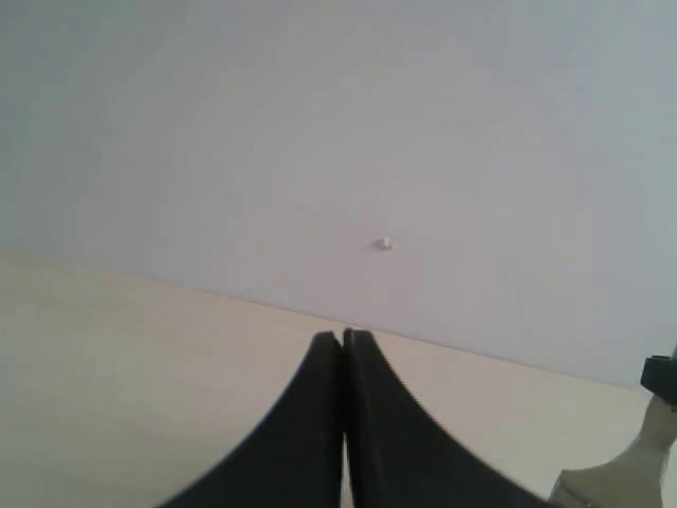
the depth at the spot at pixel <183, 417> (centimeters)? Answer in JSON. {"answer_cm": 44.6}
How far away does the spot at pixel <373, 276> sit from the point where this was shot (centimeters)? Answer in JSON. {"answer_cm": 69.3}
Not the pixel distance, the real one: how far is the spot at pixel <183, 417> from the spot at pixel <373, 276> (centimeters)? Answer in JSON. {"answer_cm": 32.1}
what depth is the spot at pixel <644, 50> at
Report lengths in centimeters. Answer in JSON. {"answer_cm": 61.4}
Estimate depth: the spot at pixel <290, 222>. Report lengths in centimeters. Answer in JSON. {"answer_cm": 66.4}
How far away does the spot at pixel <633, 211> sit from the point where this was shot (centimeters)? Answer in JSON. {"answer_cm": 67.7}
